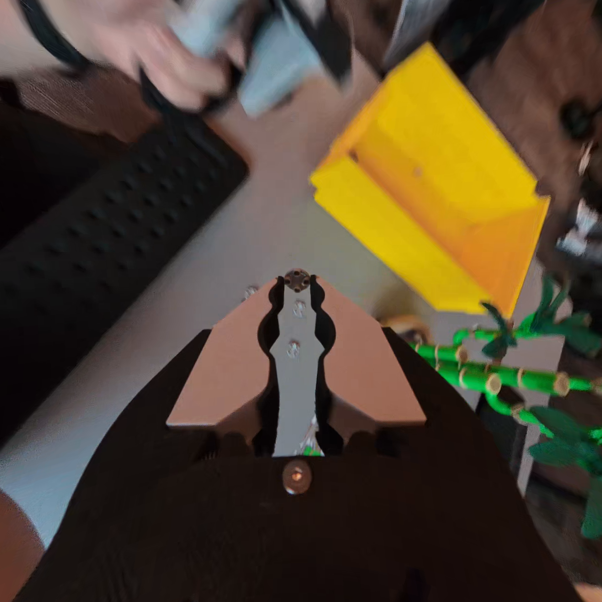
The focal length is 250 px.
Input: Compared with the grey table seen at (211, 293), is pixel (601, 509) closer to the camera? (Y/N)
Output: Y
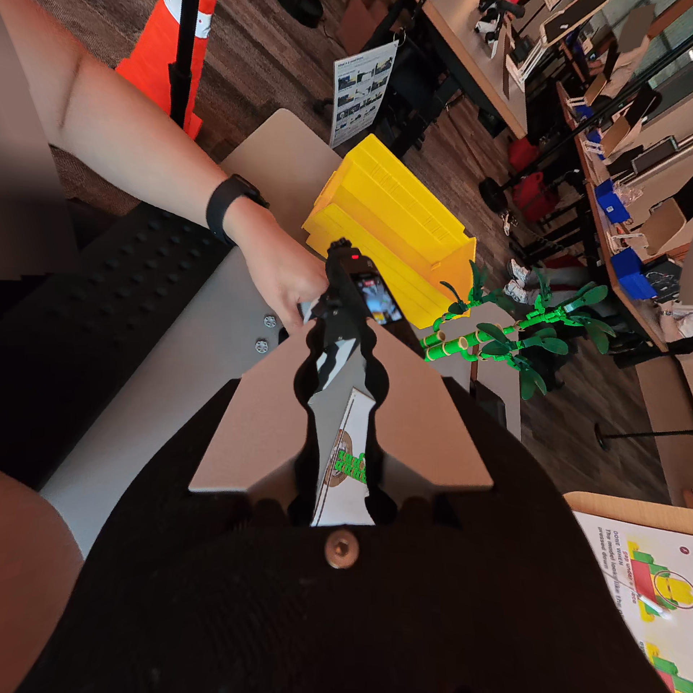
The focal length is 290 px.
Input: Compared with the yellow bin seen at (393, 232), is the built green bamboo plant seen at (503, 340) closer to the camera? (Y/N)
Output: Y
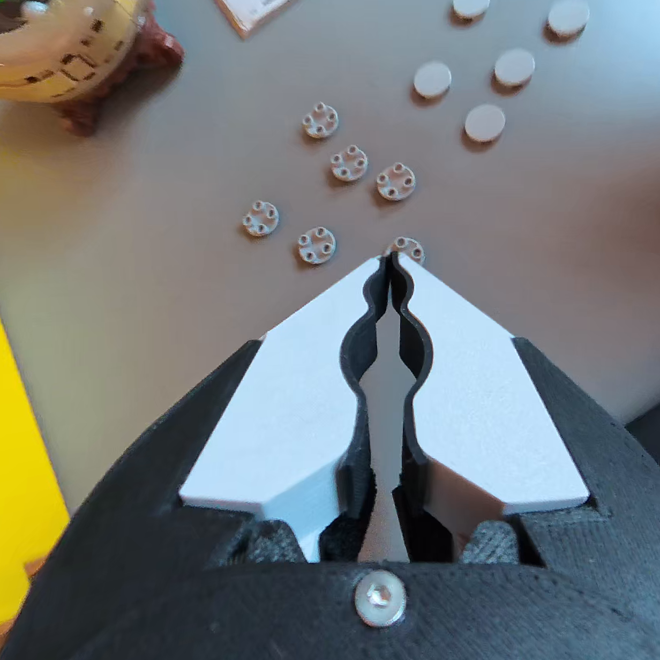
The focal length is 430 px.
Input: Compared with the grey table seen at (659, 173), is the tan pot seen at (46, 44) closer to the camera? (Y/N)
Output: N
